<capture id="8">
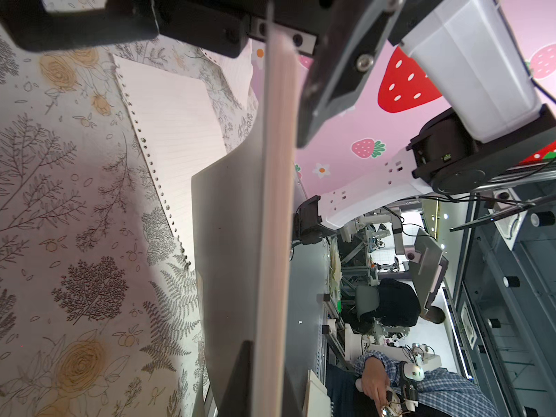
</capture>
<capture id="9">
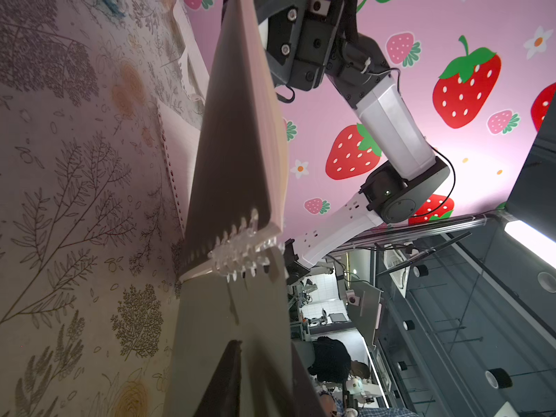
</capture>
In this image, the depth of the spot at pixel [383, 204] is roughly 0.440 metres.
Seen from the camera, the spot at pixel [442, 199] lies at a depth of 0.854 metres.
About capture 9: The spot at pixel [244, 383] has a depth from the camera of 0.083 metres.
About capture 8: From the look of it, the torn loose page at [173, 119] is 0.322 metres from the camera.
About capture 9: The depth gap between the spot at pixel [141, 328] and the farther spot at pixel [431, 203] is 0.685 metres.
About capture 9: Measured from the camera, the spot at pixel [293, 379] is 0.073 metres away.
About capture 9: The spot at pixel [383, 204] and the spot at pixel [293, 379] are 0.416 metres apart.
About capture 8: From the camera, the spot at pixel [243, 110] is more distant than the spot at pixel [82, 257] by 0.308 metres.
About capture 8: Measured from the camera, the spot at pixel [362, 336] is 0.958 metres away.
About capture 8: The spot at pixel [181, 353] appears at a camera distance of 0.273 metres.
